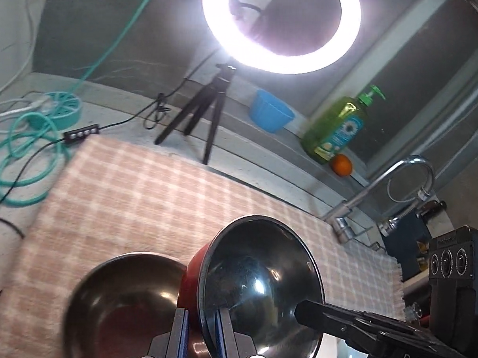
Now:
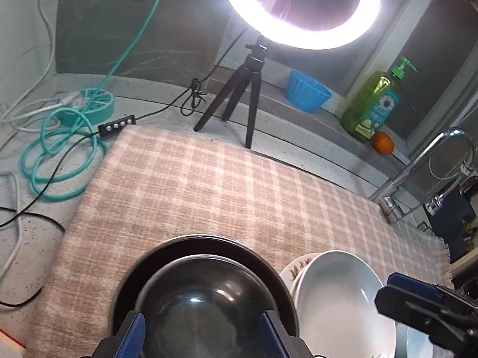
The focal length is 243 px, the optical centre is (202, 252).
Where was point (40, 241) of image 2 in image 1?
[0, 245]
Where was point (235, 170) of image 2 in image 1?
[189, 187]
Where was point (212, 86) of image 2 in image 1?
[178, 100]
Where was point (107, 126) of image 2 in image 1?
[71, 134]
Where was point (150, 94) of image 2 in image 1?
[117, 103]
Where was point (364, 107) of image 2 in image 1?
[326, 130]
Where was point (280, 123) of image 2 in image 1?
[240, 141]
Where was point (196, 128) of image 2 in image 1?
[157, 141]
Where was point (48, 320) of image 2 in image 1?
[7, 323]
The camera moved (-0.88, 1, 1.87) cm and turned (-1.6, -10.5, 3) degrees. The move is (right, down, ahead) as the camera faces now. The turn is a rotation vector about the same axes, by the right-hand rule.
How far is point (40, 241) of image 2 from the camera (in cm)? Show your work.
Match in image 1: (0, 245)
Lens distortion: too large to triangulate
Estimated depth ≈ 25.1 cm
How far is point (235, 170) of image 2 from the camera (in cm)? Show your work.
Match in image 1: (189, 187)
Lens distortion: small
With the camera's turn undone = (189, 187) rotated by (1.6, 10.5, -3) degrees = (230, 179)
Parallax in y = 179 - 170 = 9 px, too small to triangulate
Estimated depth ≈ 35.4 cm
